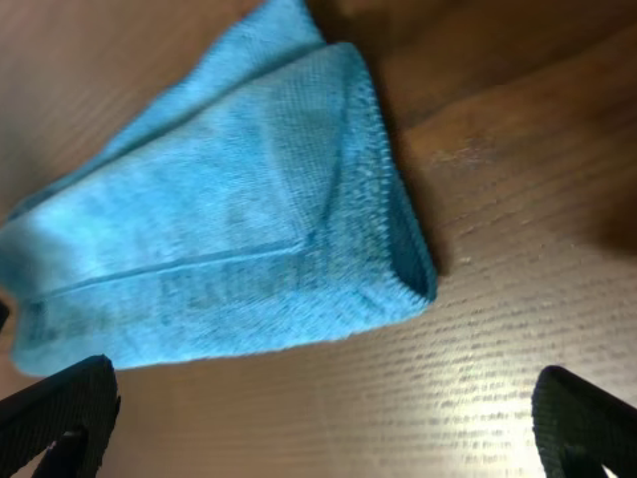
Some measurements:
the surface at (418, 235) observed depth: 14 centimetres
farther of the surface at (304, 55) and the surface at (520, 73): The surface at (304, 55)
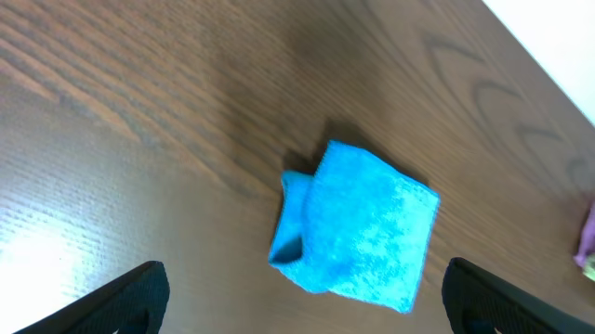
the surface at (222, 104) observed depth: 26 centimetres
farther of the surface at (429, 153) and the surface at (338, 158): The surface at (429, 153)
